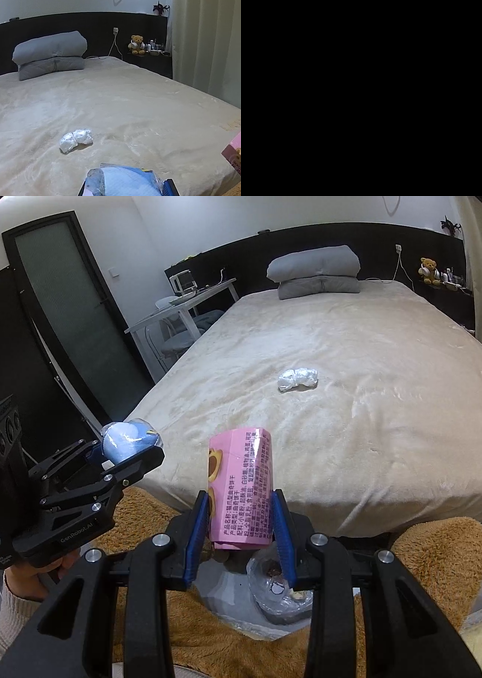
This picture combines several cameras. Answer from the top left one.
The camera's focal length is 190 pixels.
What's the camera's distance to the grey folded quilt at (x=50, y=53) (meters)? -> 1.579 m
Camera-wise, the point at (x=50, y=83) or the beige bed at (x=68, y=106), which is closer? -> the beige bed at (x=68, y=106)
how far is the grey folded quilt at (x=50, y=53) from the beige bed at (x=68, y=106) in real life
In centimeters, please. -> 93.7 cm
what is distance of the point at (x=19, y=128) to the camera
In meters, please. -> 0.671 m
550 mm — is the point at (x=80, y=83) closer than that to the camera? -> no
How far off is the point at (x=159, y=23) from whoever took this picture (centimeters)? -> 247.6 cm
